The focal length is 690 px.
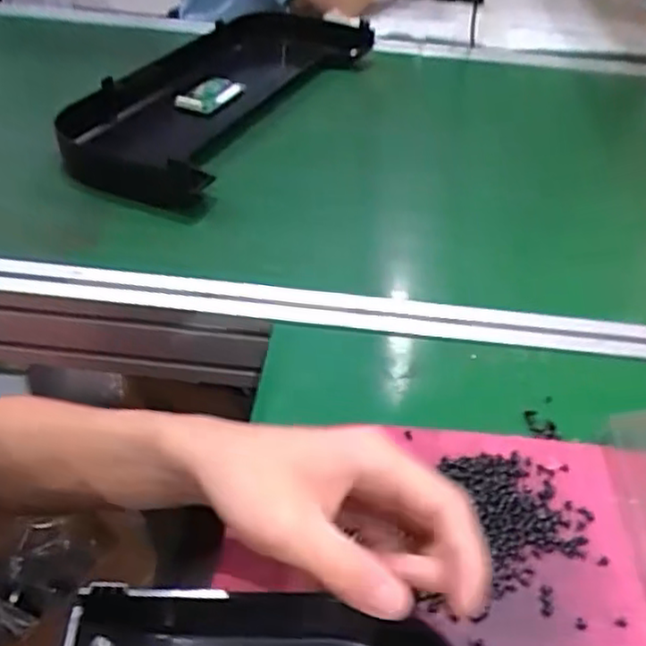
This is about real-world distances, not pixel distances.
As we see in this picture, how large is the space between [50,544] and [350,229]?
78.1 centimetres

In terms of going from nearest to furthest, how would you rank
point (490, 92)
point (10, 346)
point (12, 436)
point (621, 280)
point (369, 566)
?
point (369, 566), point (12, 436), point (10, 346), point (490, 92), point (621, 280)

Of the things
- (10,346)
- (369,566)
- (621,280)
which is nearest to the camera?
(369,566)

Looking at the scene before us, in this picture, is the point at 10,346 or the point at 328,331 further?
the point at 10,346

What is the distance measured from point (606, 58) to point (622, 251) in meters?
0.38

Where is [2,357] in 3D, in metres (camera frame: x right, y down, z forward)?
(-0.283, 0.031, 0.605)

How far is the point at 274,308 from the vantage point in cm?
55.2

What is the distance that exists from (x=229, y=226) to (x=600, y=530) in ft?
1.39

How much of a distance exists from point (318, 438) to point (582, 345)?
317 millimetres

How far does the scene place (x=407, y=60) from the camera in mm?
998

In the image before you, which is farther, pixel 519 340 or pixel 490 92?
pixel 490 92

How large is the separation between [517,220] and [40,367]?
972 mm

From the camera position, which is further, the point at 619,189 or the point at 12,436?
the point at 619,189

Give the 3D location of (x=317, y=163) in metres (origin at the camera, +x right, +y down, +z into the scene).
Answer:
(-0.010, -0.292, 1.259)

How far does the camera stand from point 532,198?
1.28 meters

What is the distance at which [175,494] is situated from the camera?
0.34 meters

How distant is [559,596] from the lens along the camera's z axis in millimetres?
369

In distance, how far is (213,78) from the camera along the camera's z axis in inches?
34.77

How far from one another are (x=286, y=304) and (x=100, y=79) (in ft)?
1.27

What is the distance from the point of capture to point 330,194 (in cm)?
131.2

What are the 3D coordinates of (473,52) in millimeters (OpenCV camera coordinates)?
(241, -434, 1101)

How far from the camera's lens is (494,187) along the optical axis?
4.142ft

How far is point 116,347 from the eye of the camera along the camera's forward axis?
584 millimetres
